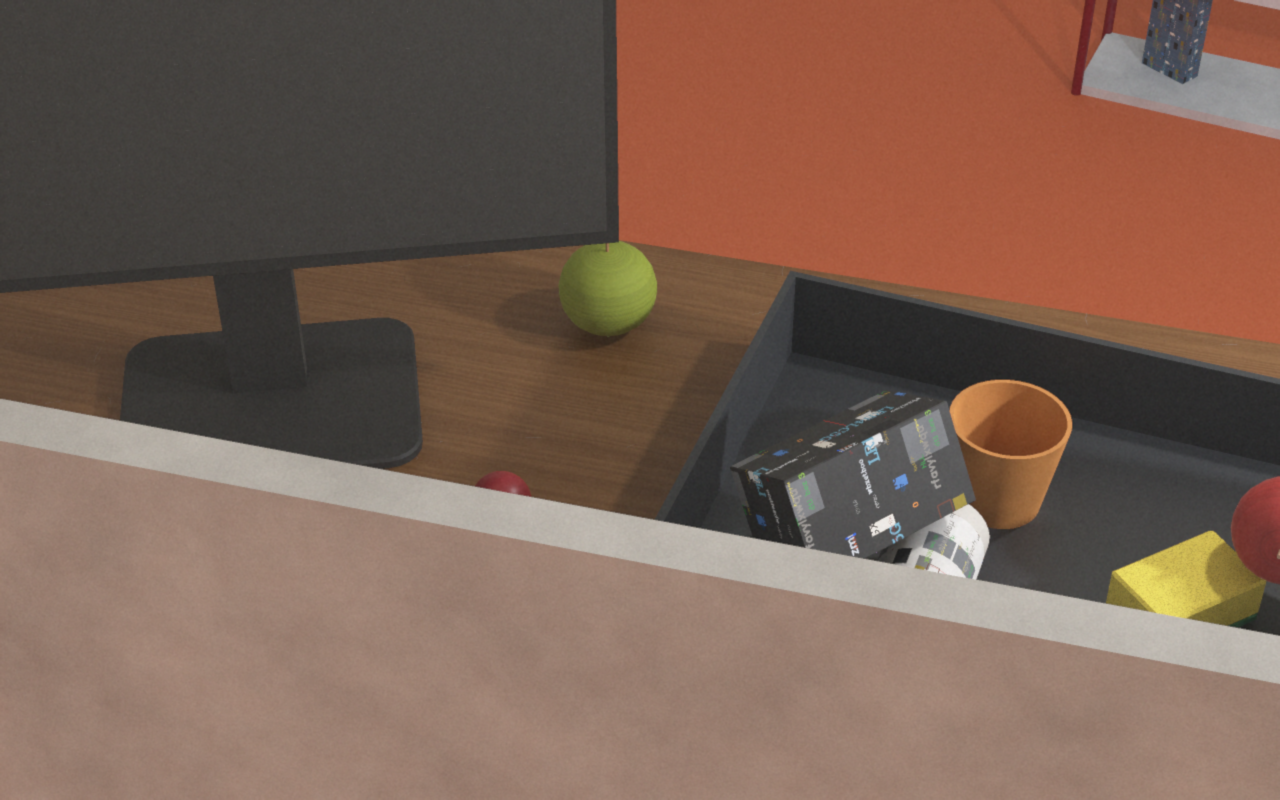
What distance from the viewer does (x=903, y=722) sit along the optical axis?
0.66 m

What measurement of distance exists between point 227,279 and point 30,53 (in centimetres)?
22.2

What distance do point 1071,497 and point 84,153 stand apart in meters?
0.72

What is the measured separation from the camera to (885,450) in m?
1.28

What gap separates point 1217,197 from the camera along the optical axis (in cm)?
308.9

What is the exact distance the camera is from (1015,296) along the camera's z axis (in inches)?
114.26

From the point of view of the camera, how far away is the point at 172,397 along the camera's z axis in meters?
1.52

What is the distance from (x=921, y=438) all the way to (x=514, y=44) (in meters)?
0.37

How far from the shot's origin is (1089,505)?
1439 mm

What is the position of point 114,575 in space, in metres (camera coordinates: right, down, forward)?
(-0.186, 0.062, 0.724)

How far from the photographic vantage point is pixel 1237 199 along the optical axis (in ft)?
10.12

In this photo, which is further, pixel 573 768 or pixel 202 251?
pixel 202 251

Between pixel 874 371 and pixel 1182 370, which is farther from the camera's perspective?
pixel 874 371

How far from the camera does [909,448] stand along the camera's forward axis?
129.0 centimetres

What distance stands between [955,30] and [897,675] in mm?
2946

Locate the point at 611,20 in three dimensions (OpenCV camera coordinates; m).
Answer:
(-0.019, -0.252, 1.354)

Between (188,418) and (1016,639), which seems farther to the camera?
(188,418)

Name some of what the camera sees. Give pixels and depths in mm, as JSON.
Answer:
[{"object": "box", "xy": [857, 477], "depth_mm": 1275}, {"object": "sponge", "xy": [1191, 583], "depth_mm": 1327}]
